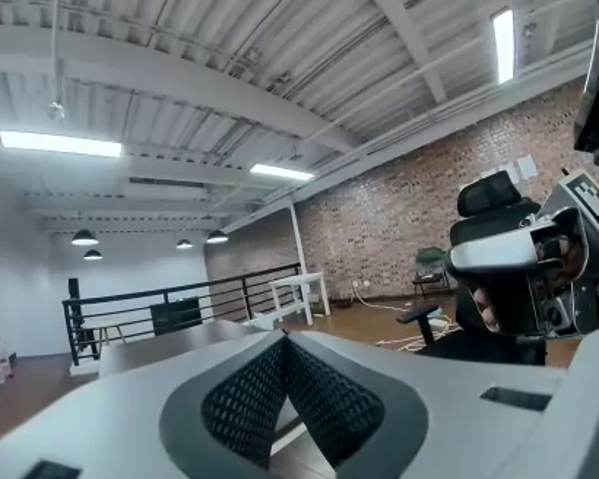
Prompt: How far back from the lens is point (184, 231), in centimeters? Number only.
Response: 641.0

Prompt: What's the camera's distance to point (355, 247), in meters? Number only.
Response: 4.201

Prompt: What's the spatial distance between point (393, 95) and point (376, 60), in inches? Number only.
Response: 31.8

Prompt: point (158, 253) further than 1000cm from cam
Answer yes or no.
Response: No.

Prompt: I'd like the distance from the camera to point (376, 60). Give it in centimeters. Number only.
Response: 196.9

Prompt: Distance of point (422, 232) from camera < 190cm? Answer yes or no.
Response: No.

